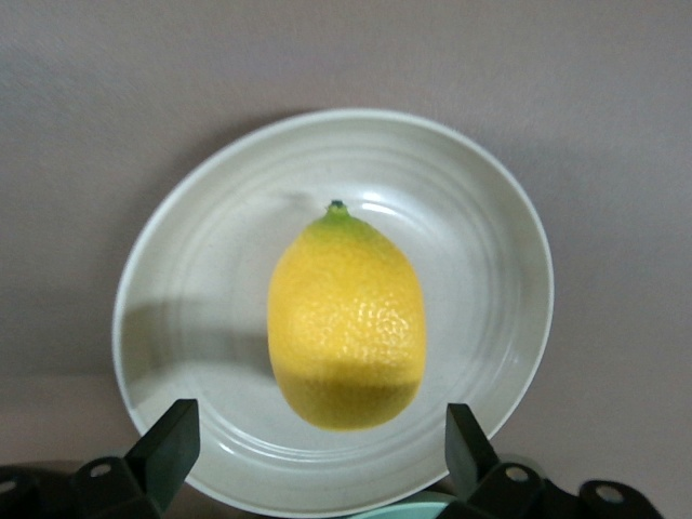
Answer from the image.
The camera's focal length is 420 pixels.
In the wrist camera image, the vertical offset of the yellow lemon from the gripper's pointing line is 4.6 centimeters up.
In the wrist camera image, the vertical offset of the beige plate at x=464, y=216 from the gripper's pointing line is 8.1 centimeters up.
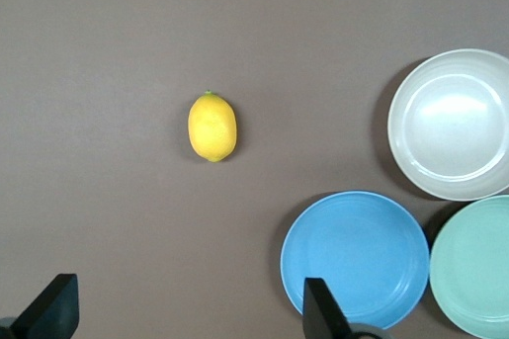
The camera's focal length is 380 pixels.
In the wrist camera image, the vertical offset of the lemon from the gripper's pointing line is 6.6 centimeters up.
